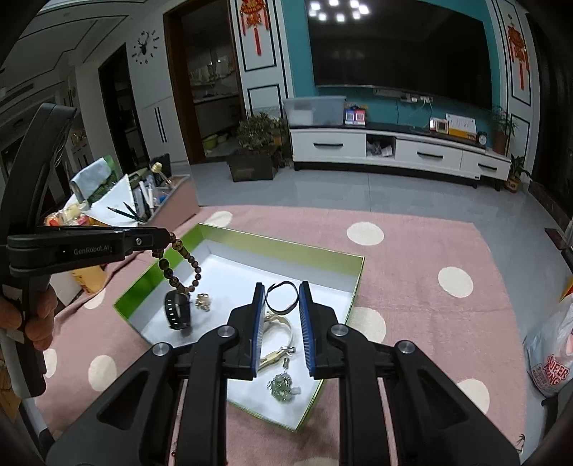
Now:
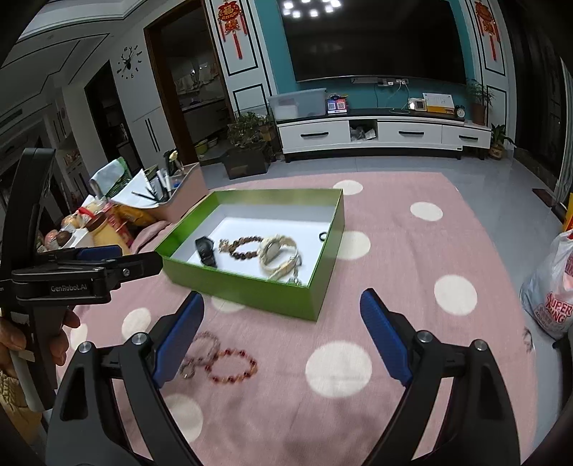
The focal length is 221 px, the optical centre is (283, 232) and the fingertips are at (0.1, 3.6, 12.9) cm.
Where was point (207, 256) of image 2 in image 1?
[177, 320]
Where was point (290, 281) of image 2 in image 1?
[278, 380]
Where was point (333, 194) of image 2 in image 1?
[350, 260]
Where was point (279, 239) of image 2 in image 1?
[271, 316]
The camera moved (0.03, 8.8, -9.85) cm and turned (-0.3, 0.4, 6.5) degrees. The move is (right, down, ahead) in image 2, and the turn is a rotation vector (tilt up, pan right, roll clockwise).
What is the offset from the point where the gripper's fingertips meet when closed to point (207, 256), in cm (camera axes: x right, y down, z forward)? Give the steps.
Same point in image 1: (177, 320)
Lens distortion: too large to triangulate
Depth ≈ 34.1 cm
Right of the camera ≈ -12.3 cm
Down from the camera ≈ 3.8 cm
Offset = (right, down, depth) − fingertips = (-12.3, 3.8, 34.1) − (0.1, 3.6, 12.9) = (-12.4, 0.2, 21.2) cm
Between the fingers? no
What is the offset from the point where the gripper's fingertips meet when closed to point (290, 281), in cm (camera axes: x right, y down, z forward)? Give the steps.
Same point in image 1: (278, 380)
Lens distortion: too large to triangulate
Depth ≈ 30.4 cm
Right of the camera ≈ 1.0 cm
Down from the camera ≈ 6.9 cm
Offset = (right, down, depth) − fingertips = (1.0, 6.9, 30.4) − (0.1, 3.6, 12.9) = (0.9, 3.3, 17.5) cm
Between the fingers? no
